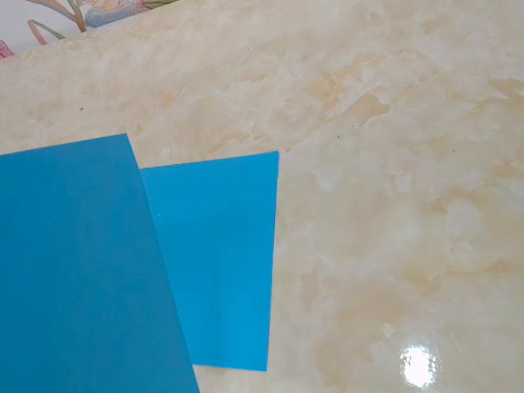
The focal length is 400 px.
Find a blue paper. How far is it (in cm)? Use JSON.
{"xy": [213, 198], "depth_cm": 40.6}
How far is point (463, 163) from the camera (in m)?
0.328
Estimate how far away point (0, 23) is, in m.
0.603
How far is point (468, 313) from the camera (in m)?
0.287
